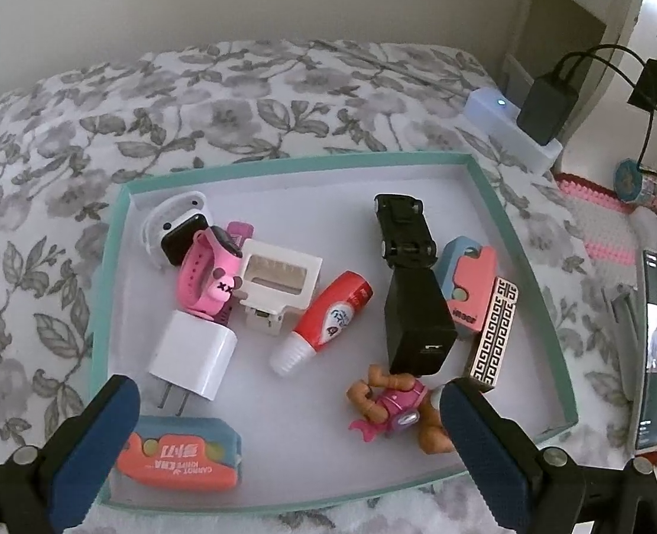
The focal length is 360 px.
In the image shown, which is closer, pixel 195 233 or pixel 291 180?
pixel 195 233

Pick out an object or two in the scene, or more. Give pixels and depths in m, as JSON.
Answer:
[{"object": "orange-and-blue cutter", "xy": [180, 456], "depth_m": 0.162}, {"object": "teal tray", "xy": [500, 230], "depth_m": 0.264}]

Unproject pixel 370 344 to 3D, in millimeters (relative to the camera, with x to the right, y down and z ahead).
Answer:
(27, 49, 224)

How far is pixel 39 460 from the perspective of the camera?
2.08 inches

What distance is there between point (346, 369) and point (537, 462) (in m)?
0.156

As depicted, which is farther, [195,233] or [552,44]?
[552,44]

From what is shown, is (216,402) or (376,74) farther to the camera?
(376,74)

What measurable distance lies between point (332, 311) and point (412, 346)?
51 millimetres

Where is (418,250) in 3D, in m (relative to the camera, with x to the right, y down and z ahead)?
(0.057, -0.010, 0.225)

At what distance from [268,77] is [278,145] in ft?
0.416

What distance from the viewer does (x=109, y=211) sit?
270 millimetres

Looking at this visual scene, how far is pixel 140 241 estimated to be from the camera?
25.3cm

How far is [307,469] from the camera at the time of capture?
0.183 metres

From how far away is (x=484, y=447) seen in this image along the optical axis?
79 mm

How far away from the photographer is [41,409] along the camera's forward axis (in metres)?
0.180

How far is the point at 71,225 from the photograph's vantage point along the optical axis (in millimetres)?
260

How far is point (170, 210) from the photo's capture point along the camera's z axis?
0.252 m

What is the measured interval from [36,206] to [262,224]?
0.235 metres
